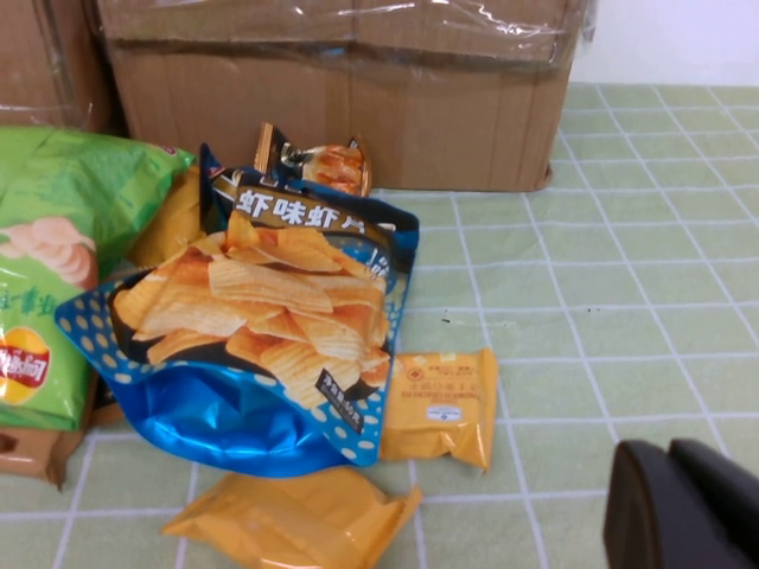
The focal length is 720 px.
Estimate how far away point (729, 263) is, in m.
0.440
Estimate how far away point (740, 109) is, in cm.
59.4
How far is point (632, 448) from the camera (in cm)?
11.0
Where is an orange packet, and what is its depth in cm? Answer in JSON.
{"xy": [444, 394], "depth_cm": 32.4}
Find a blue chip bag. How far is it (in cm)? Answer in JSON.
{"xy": [243, 352], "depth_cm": 28.1}
